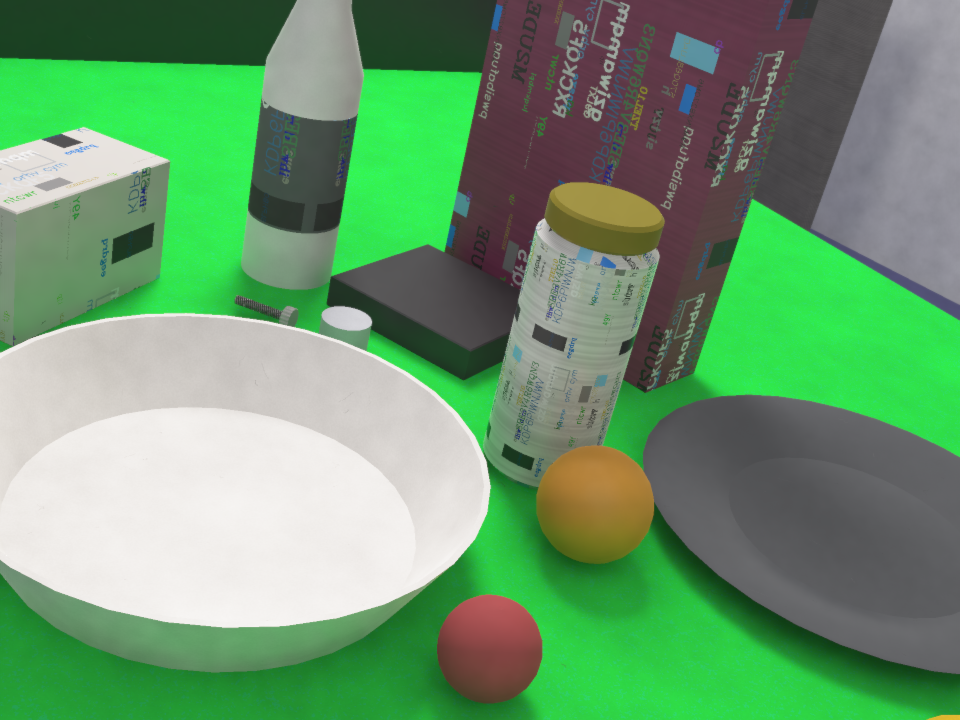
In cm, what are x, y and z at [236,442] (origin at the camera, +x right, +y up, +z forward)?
(-12.3, -4.2, 61.1)

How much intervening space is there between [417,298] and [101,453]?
244 mm

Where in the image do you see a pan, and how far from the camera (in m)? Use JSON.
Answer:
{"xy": [225, 488], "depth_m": 0.576}

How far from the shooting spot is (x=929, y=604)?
24.11 inches

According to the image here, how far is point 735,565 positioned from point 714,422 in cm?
14.0

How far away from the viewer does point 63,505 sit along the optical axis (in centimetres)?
54.0

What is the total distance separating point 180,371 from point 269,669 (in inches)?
7.85

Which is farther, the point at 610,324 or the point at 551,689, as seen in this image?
the point at 610,324

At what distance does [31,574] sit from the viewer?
438mm

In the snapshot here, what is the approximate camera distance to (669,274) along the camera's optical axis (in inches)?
28.53

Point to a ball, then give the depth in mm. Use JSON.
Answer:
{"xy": [489, 649], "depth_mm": 469}

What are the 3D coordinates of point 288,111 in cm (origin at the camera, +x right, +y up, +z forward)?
(-11.5, 14.9, 72.7)

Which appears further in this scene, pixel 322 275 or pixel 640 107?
pixel 322 275

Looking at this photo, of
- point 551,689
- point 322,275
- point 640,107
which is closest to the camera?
point 551,689

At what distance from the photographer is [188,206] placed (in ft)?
2.832

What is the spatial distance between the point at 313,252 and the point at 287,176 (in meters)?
0.055

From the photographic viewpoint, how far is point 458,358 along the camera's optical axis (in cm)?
72.0

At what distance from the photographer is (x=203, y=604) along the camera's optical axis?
50.3 centimetres

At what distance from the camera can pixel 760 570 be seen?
0.596 meters
